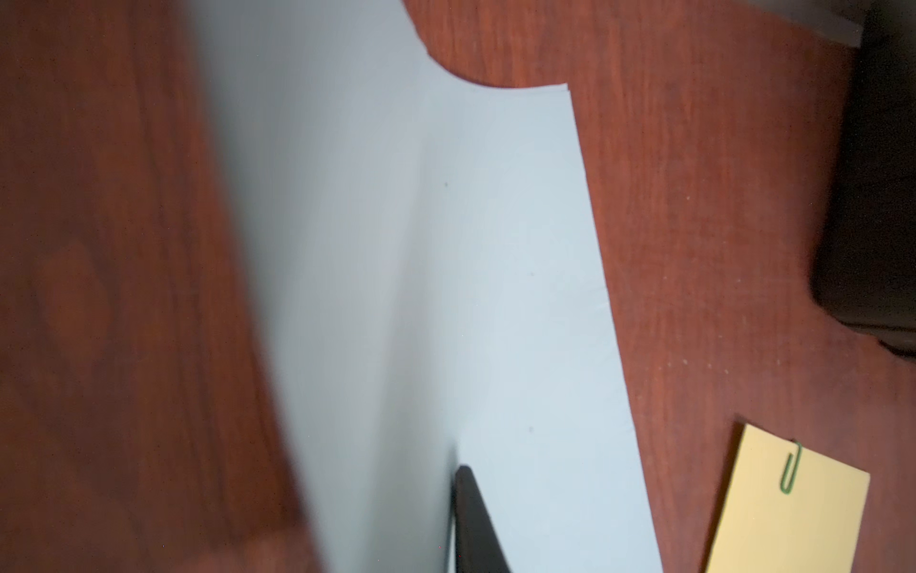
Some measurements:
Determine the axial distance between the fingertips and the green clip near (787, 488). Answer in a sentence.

Projected onto the approach axis, the distance from the fingertips to the green clip near (787, 488) comes to 54 millimeters.

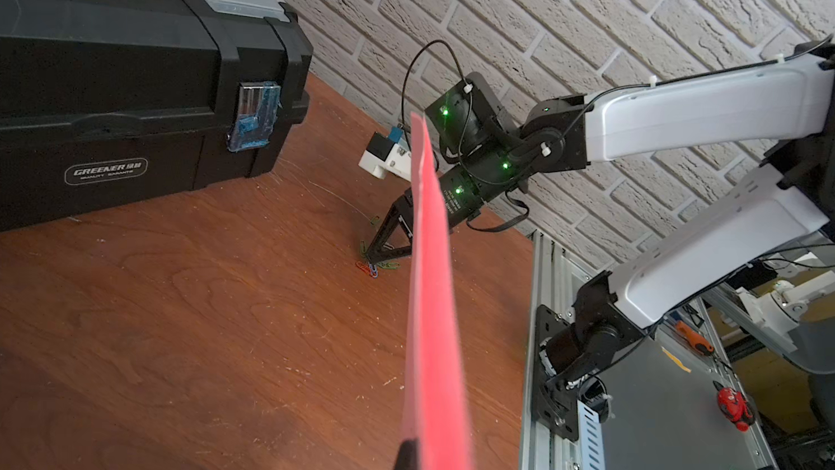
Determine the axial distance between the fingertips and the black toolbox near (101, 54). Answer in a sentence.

Projected onto the approach axis, the distance from the fingertips to the black toolbox near (101, 54) comes to 224 millimeters.

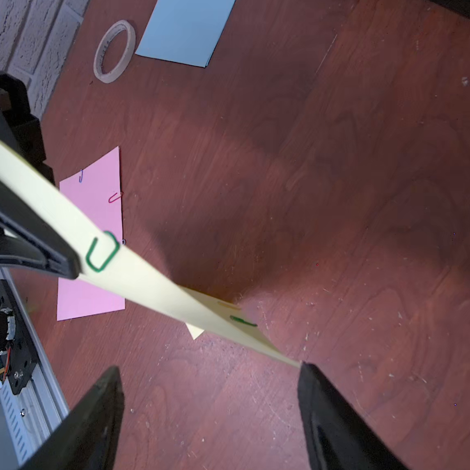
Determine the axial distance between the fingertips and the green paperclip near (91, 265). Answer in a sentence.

Projected onto the approach axis, the distance from the fingertips to the green paperclip near (91, 265) comes to 40 millimeters.

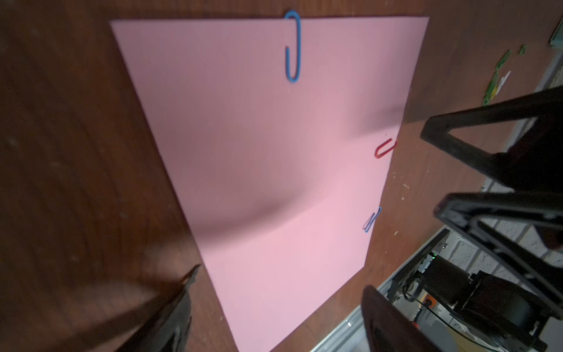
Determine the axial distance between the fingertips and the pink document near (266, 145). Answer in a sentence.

Projected onto the approach axis, the distance from the fingertips to the pink document near (266, 145) comes to 22 millimeters.

